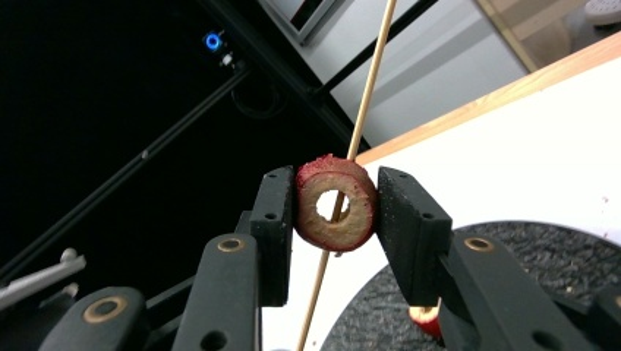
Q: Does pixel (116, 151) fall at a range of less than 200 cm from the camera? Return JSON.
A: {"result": true}
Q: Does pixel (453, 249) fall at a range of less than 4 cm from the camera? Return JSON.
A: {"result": false}
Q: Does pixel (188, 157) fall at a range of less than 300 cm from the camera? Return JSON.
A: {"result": true}
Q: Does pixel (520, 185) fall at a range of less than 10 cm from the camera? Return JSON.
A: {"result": false}
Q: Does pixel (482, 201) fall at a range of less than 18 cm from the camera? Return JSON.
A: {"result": false}
